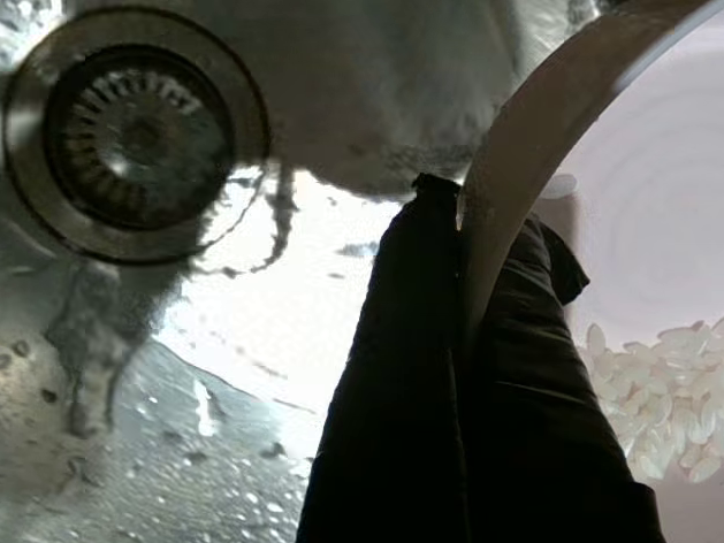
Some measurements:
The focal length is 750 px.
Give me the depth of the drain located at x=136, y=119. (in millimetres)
approximately 345mm
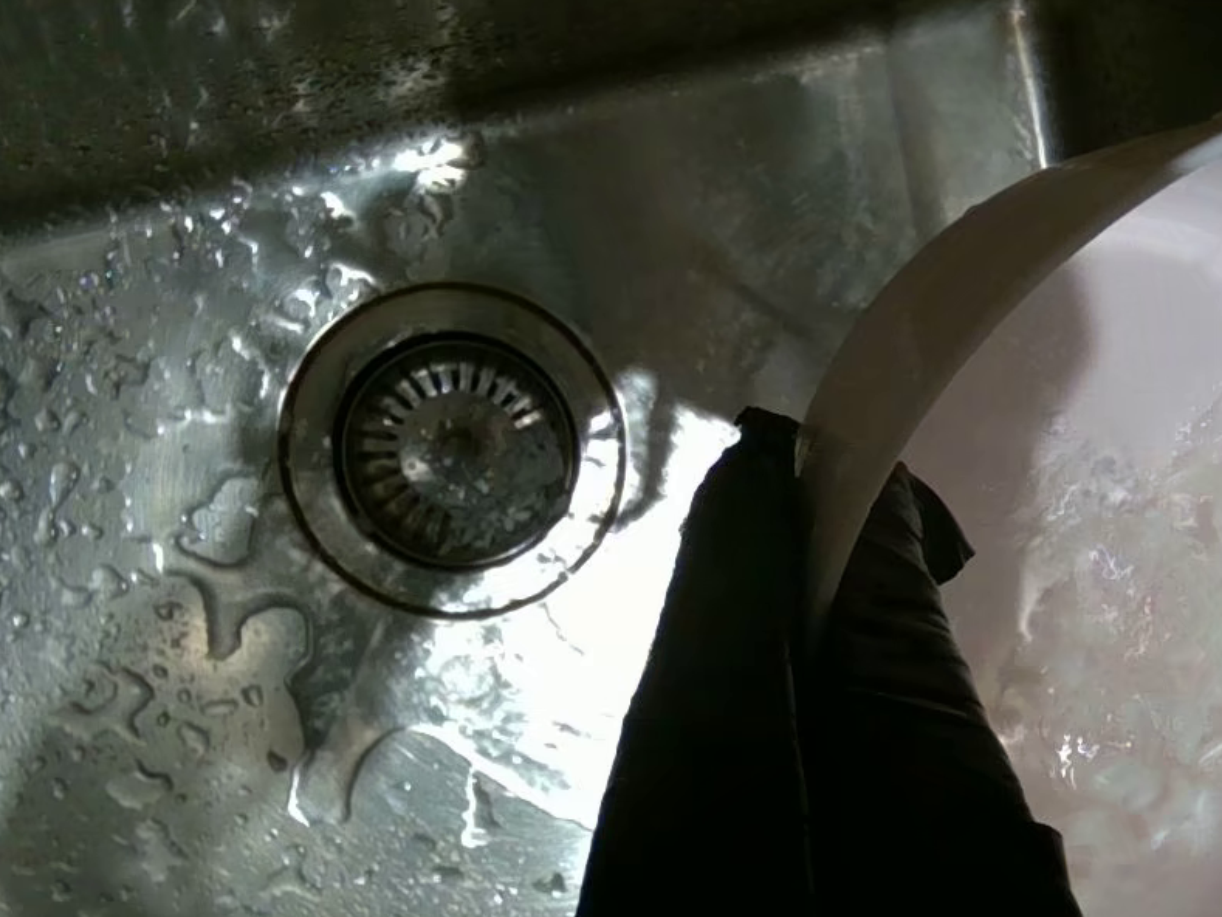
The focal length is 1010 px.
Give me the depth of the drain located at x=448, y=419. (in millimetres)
approximately 357mm
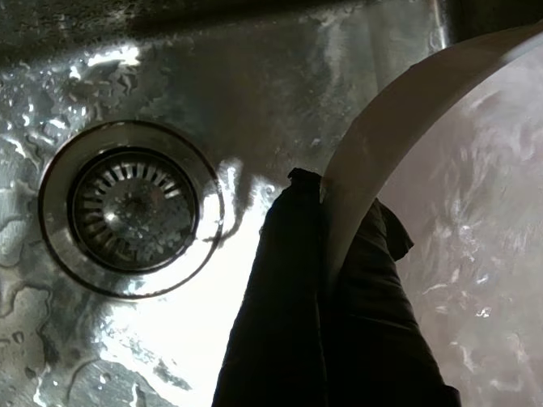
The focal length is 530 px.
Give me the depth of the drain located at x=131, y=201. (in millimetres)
approximately 350mm
